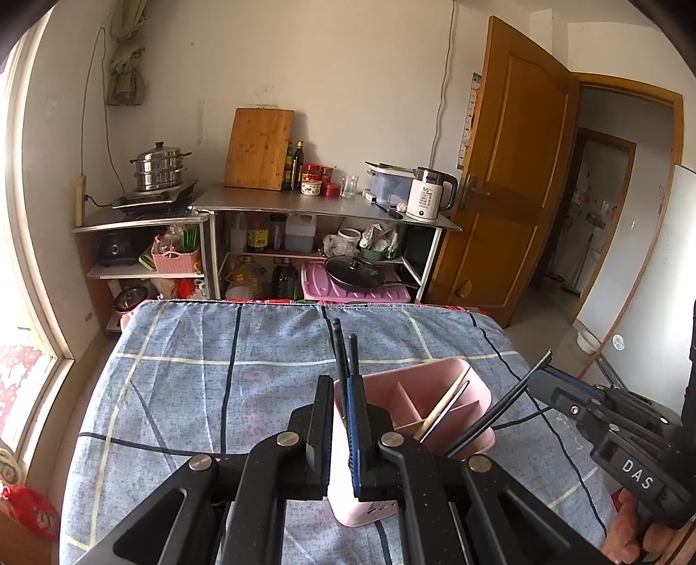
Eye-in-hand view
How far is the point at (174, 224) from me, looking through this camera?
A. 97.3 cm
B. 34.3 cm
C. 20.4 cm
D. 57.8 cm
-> A.
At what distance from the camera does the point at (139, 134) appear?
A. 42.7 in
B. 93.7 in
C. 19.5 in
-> A.
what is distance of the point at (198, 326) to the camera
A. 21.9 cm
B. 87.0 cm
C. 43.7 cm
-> C.
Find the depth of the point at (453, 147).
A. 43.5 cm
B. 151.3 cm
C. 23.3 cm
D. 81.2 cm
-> B.
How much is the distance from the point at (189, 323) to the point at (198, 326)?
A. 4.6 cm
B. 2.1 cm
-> B.
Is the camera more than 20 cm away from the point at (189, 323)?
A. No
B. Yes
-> B.
